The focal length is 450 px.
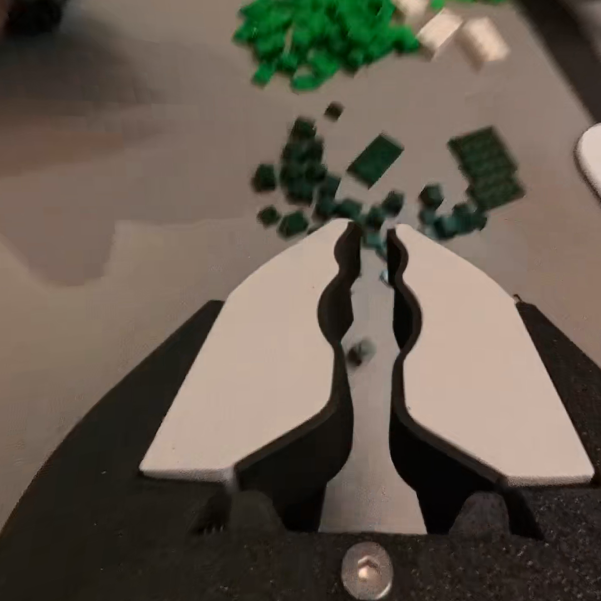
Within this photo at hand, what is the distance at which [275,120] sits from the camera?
0.239 m

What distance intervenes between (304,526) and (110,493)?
0.126 m

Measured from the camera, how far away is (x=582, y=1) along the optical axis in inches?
11.85

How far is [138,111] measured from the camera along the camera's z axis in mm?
235

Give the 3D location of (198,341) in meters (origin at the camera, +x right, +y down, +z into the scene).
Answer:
(-0.018, 0.007, 0.090)

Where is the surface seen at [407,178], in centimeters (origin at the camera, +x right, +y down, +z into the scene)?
(6.0, -6.7, 23.2)

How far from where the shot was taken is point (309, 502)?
7.02 inches

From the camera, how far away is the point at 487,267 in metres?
0.217

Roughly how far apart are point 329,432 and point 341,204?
159 mm

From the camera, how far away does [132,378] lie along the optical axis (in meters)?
0.084

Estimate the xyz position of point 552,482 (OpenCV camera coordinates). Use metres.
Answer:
(0.036, 0.025, 0.060)

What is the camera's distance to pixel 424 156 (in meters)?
0.238

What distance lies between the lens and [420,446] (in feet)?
0.225

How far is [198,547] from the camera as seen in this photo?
56 mm
